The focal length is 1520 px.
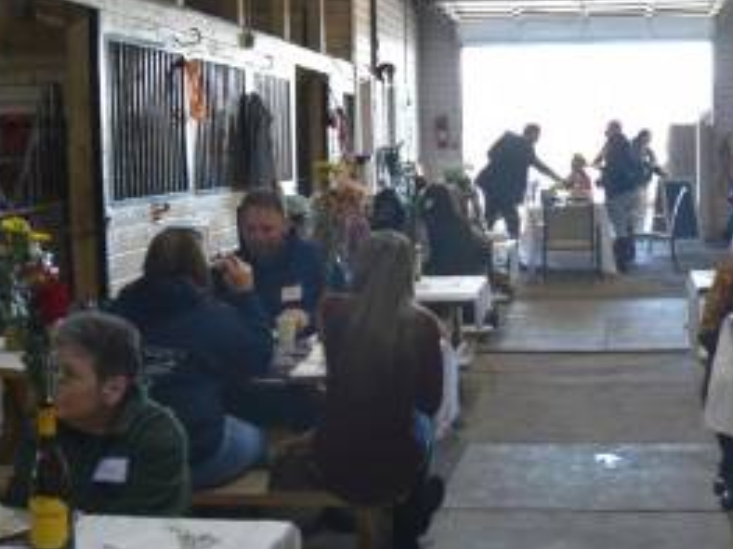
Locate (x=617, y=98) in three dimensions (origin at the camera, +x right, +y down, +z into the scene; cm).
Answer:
(434, -304, 2592)

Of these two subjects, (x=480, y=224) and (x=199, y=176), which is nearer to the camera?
(x=199, y=176)

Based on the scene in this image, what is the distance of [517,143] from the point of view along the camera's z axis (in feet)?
51.7

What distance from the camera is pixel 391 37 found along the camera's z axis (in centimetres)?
1829

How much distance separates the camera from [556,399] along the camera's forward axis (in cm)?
883

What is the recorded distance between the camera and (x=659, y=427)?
7946mm

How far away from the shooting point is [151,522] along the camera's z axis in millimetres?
3467

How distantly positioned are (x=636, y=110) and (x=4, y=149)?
696 inches

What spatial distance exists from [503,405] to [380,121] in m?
9.26

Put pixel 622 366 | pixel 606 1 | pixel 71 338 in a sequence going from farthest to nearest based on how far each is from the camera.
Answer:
pixel 606 1 > pixel 622 366 > pixel 71 338

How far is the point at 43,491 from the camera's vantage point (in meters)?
3.29

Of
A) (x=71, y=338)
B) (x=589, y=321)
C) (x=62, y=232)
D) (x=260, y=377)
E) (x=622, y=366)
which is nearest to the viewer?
(x=71, y=338)

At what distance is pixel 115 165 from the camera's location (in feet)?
27.1

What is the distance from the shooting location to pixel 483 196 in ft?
51.3

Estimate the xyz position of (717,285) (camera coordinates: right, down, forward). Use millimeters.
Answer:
(1571, 52, 6685)

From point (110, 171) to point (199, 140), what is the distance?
1.92 metres

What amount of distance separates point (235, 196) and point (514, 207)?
17.5 feet

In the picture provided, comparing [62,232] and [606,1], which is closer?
[62,232]

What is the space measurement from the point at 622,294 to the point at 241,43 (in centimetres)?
471

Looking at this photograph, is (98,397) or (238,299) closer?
(98,397)

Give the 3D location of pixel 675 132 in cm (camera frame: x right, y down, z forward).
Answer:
(431, -198, 2079)

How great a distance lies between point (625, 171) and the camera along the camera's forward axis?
627 inches

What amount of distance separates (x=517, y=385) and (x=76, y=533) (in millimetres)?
6151
